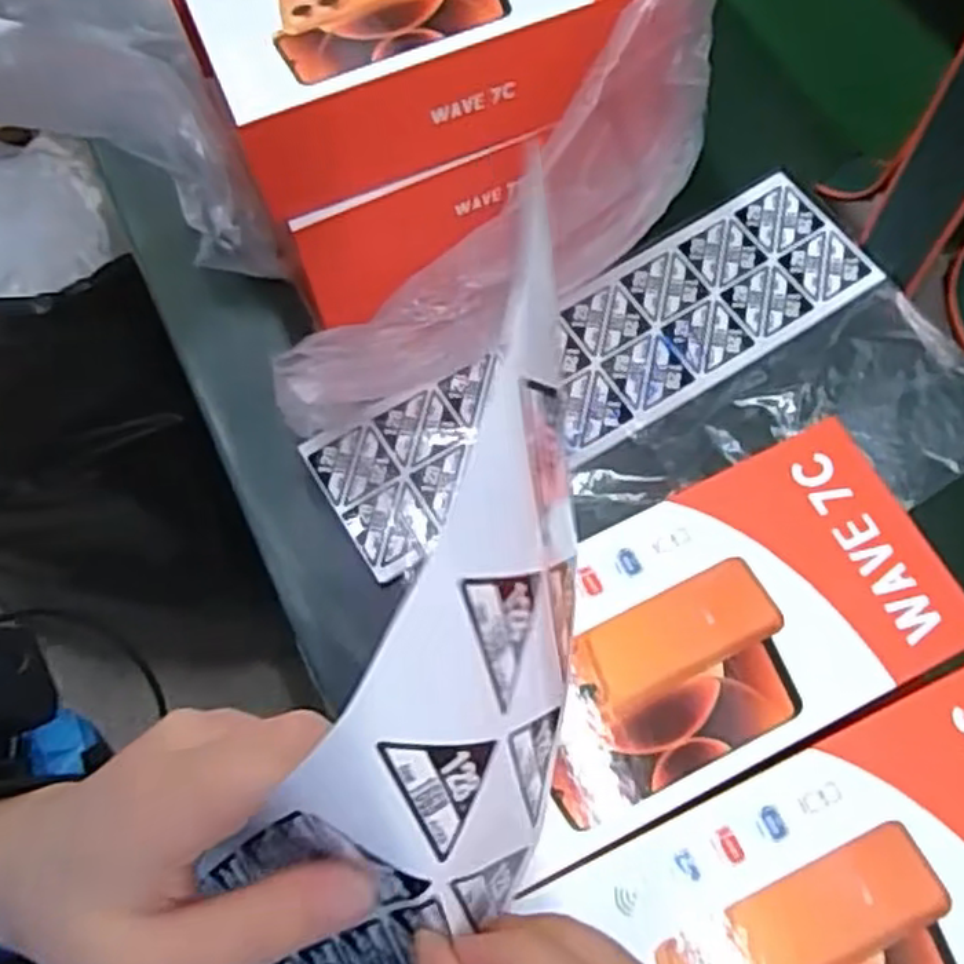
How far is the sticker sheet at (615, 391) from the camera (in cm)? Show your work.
Edges: (339, 518), (832, 223)
Real size ~ 29.6 cm
Size in pixels = sqrt((832 - 339)**2 + (518 - 223)**2) = 575 px
Focal length ~ 930 px
Distance = focal length * real size / size in pixels = 930 * 29.6 / 575 = 47.9 cm
